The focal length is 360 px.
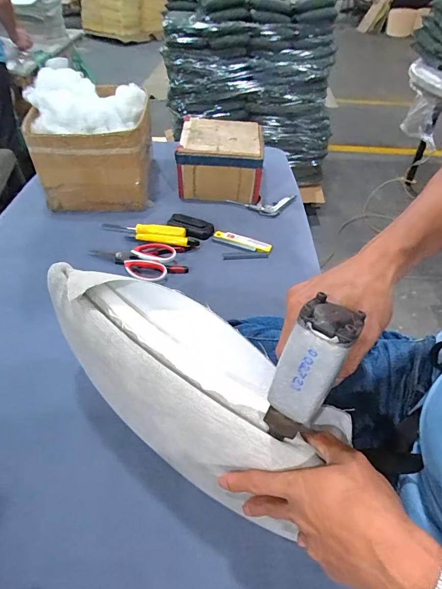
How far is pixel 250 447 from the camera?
32.4 cm

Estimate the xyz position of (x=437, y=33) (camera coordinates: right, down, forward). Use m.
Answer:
(1.036, -1.249, 1.744)

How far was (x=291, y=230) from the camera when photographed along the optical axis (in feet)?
2.828

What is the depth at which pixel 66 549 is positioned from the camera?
418 mm

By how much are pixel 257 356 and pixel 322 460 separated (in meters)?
0.117

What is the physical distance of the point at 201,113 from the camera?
208.5cm

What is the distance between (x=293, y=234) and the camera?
0.853 meters

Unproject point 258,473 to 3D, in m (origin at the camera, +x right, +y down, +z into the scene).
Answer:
(0.033, 0.160, 0.324)

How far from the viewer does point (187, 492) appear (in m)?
0.456

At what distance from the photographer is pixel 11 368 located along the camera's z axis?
560 millimetres

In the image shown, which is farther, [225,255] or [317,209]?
[317,209]

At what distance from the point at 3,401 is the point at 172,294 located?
1.101ft

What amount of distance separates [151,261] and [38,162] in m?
0.365

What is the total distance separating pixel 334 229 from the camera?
222.7 centimetres

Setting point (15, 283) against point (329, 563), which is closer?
point (329, 563)

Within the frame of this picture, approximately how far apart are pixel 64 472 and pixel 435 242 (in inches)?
20.02

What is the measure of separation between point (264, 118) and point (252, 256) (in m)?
1.576

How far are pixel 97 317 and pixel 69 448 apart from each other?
232mm

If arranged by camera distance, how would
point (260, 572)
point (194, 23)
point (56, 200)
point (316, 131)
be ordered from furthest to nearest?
point (316, 131) → point (194, 23) → point (56, 200) → point (260, 572)

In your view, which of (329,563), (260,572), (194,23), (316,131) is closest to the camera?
(329,563)

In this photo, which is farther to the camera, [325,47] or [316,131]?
[316,131]

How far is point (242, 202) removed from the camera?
0.963m

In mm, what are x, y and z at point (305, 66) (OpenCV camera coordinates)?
(445, -1192, 1904)
